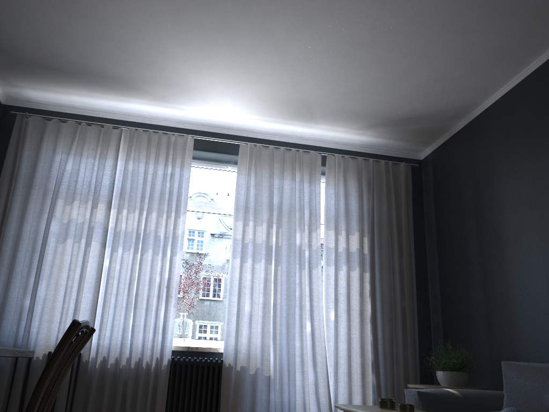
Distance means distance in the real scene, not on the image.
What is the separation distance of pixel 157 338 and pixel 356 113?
8.83 ft

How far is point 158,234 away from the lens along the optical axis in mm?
4202

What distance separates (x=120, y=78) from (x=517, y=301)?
12.1 ft

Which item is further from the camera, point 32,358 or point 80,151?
point 80,151

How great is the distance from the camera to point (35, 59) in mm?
3869

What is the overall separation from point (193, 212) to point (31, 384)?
2.03 meters

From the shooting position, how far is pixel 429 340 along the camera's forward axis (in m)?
4.68

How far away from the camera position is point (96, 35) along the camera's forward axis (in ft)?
11.6

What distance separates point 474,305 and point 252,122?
2.65 meters

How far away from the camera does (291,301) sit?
4265mm

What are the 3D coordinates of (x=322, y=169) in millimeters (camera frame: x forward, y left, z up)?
(5065, -511, 472)

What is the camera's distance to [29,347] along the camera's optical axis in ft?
12.5

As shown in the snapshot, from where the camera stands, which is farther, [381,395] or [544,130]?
[381,395]

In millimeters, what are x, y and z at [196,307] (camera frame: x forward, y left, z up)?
(4514, 741, -888)

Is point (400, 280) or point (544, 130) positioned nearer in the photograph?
point (544, 130)

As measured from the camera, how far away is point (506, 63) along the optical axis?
367 cm

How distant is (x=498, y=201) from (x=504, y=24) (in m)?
1.39

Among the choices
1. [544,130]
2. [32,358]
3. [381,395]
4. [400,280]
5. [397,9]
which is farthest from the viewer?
[400,280]

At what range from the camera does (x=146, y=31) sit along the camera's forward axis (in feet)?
11.5

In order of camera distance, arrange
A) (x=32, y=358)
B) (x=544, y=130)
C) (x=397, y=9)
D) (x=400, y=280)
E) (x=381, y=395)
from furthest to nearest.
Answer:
(x=400, y=280) → (x=381, y=395) → (x=32, y=358) → (x=544, y=130) → (x=397, y=9)

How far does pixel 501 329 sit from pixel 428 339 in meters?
1.04

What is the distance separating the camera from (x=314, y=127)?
479 centimetres

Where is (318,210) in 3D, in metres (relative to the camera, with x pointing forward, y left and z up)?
(4.66, -0.43, 0.03)
